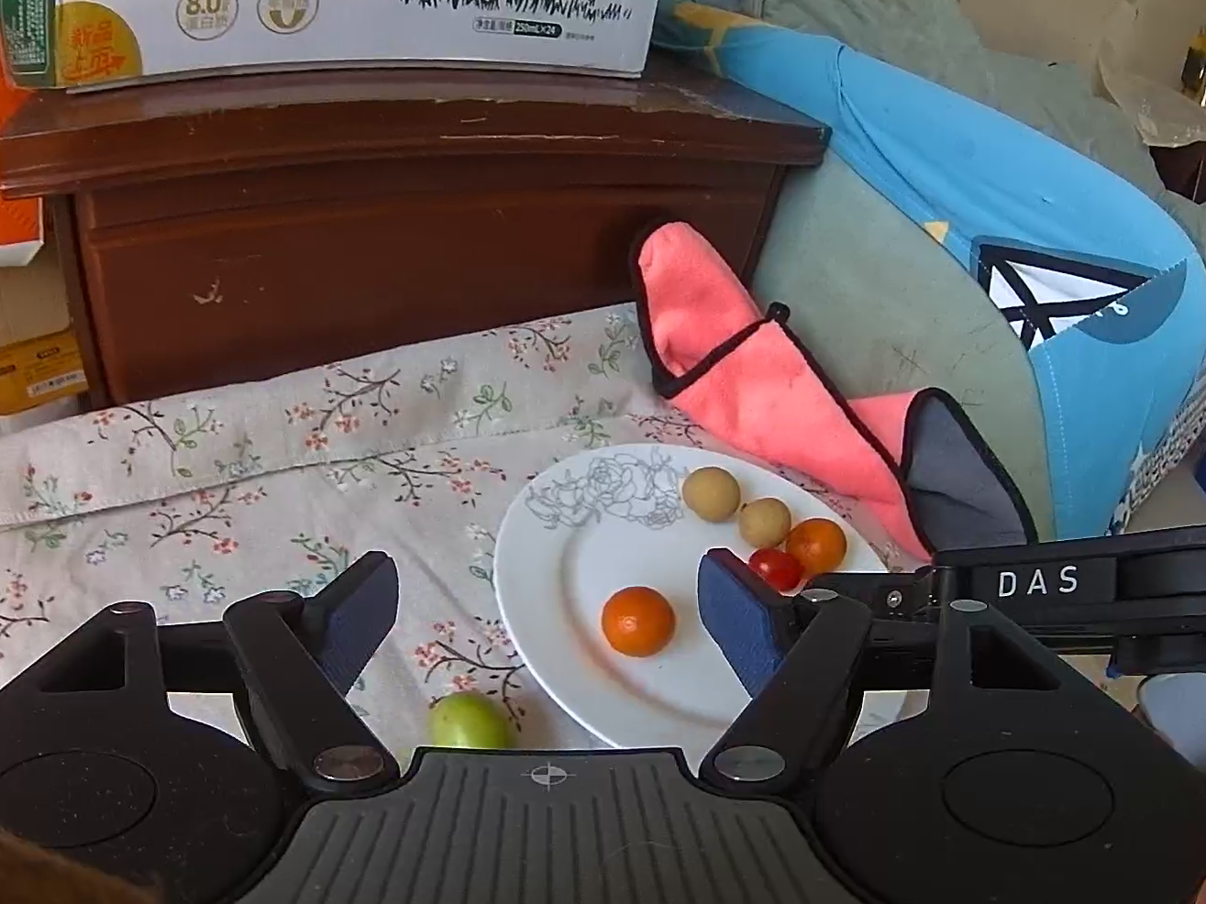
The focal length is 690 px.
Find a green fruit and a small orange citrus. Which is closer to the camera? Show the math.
Green fruit: at (470, 722), depth ≈ 21.2 cm
Small orange citrus: at (638, 621), depth ≈ 25.8 cm
Depths: 21.2 < 25.8
Answer: green fruit
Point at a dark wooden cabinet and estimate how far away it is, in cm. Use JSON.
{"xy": [386, 225], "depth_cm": 33.0}
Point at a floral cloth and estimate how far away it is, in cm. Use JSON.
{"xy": [184, 500], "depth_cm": 29.8}
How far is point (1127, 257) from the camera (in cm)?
26.3
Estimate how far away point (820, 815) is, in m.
0.051
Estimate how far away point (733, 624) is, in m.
0.121
